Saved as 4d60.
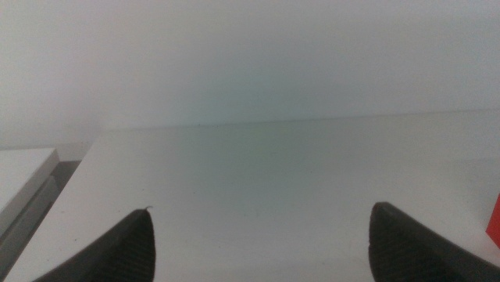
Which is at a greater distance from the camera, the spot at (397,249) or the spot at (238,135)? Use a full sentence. As for the spot at (397,249) and the spot at (238,135), the farther away is the spot at (238,135).
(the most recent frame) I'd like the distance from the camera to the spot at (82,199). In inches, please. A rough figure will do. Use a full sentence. Measured from the camera, the spot at (82,199) is 18 inches away.
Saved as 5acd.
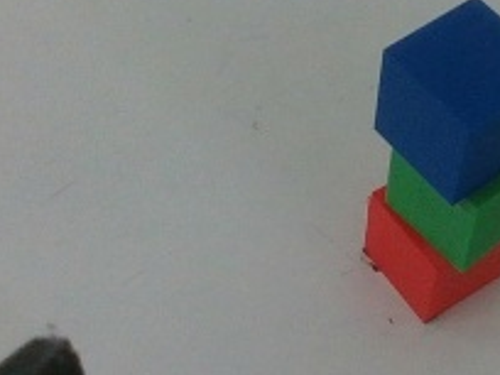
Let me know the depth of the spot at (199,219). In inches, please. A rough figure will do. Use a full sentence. The z-distance from the camera to the spot at (199,219) is 22 inches.
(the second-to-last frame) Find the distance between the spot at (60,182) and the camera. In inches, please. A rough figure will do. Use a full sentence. In camera coordinates, the spot at (60,182) has a depth of 23 inches.
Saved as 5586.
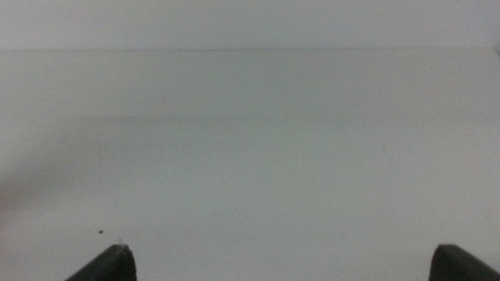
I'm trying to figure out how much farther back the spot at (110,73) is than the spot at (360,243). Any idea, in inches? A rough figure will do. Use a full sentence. The depth of the spot at (110,73) exceeds that of the spot at (360,243) by 11 inches.
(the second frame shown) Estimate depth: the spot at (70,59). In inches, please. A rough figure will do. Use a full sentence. The camera sees the spot at (70,59) at a depth of 24 inches.
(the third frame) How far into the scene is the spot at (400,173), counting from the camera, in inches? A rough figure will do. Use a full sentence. The range from the camera to the spot at (400,173) is 16 inches.
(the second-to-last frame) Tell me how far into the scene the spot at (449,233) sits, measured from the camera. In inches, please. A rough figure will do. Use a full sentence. In camera coordinates, the spot at (449,233) has a depth of 19 inches.
